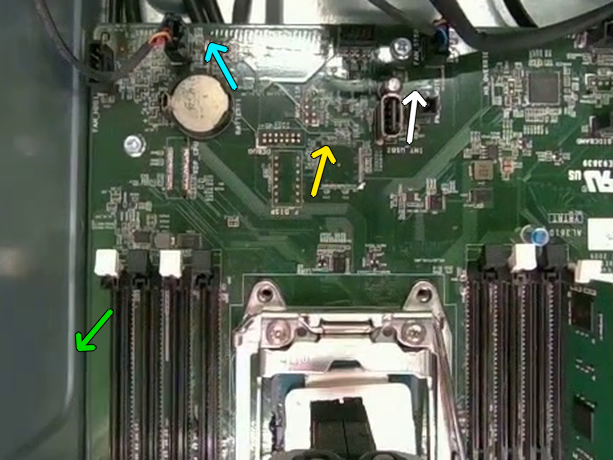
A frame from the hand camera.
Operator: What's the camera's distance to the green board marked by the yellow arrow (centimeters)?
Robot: 18.7
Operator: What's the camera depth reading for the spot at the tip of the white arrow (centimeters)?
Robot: 18.7
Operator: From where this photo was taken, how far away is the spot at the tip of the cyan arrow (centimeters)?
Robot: 18.6
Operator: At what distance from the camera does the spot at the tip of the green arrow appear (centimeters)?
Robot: 18.2
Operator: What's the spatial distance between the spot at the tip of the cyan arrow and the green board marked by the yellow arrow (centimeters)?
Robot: 5.5
